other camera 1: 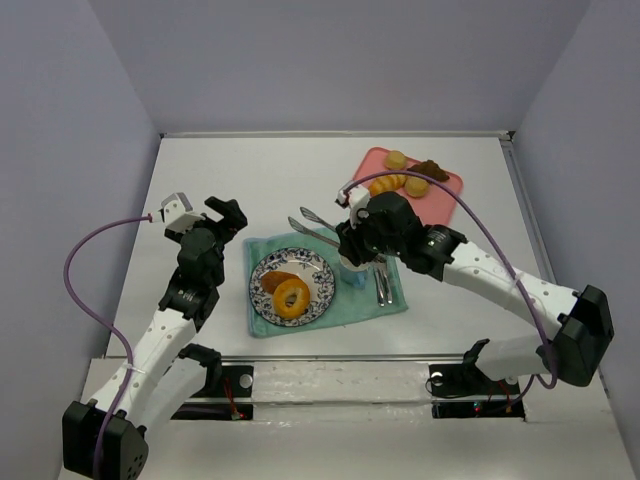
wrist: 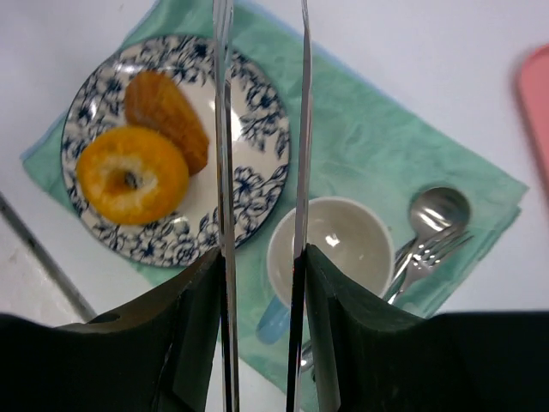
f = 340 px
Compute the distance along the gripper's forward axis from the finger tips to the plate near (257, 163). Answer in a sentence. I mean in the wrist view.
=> Measured along the approach axis, the fingertips are short of the plate near (257, 163) by 15.3 cm.
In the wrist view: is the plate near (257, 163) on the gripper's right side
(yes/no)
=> No
